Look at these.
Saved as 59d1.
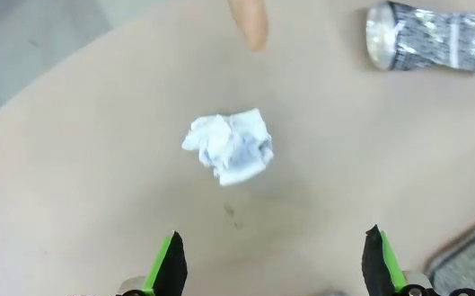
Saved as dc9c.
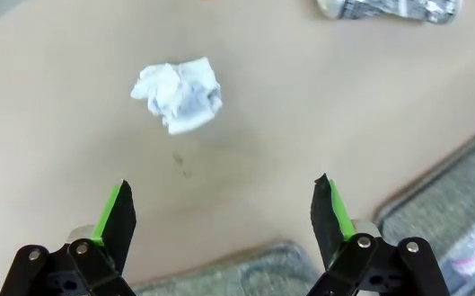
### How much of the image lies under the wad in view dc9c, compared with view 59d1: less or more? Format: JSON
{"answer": "more"}

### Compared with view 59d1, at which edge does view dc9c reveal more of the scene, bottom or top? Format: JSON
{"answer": "bottom"}

